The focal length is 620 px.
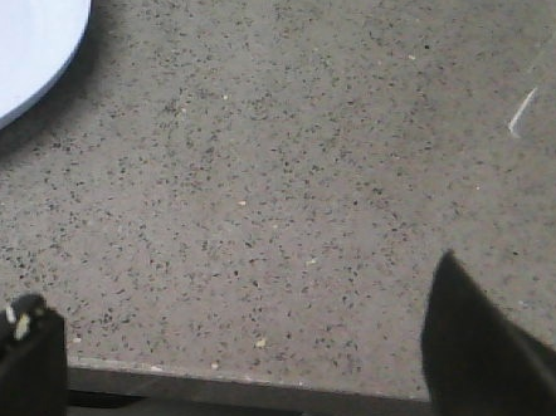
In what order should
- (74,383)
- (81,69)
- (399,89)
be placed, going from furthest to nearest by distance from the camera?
1. (399,89)
2. (81,69)
3. (74,383)

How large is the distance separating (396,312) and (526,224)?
90 mm

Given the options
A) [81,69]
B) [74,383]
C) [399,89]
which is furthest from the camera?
[399,89]

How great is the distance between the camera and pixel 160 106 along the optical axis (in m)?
0.338

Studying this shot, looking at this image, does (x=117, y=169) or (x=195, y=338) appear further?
(x=117, y=169)

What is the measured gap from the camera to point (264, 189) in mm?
319

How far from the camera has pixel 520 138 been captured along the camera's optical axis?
36.2 cm

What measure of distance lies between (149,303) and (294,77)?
0.162 metres

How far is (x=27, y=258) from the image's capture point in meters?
0.280

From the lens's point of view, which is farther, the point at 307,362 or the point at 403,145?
the point at 403,145

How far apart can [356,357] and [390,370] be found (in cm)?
1.5

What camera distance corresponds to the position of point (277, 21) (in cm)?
38.5

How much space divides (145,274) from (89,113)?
0.101 meters

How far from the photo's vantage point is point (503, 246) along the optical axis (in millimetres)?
322

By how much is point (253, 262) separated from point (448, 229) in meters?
0.102

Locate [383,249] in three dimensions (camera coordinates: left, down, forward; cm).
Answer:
(-5.1, 2.0, 31.1)

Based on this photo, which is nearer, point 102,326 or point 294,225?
point 102,326

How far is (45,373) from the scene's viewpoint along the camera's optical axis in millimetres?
105

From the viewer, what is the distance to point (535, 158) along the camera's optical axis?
1.165 feet

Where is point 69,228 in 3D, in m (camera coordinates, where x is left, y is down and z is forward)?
(0.100, 0.010, 0.291)

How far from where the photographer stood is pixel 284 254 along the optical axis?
301 mm

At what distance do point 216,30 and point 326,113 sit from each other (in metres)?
0.089

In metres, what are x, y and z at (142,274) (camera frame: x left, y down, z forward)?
(0.062, 0.031, 0.284)
